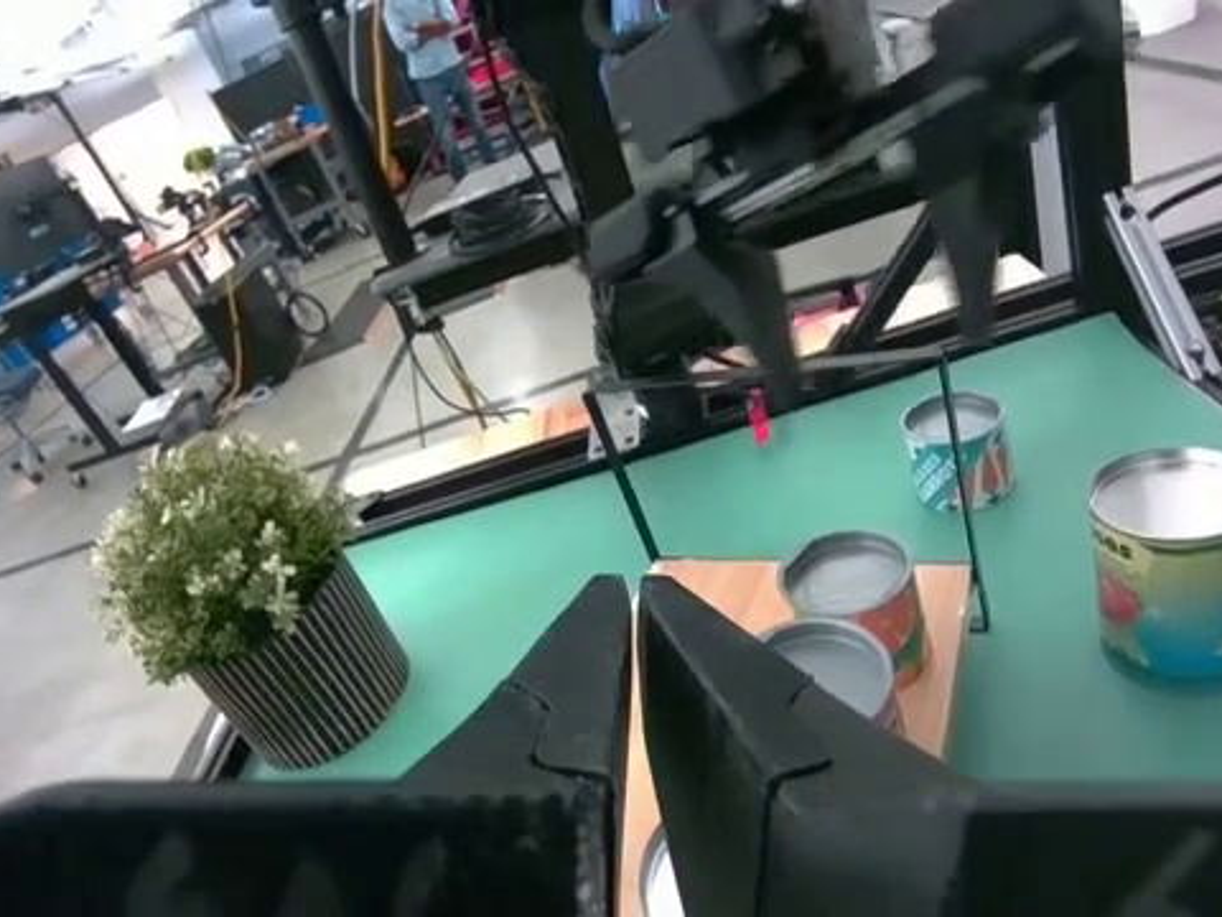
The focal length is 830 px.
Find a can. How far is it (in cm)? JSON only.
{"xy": [1179, 500], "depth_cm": 36.4}
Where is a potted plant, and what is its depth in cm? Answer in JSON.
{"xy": [235, 602], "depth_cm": 50.9}
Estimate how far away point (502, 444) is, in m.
0.873
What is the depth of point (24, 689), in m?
2.771
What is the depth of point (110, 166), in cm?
468.4
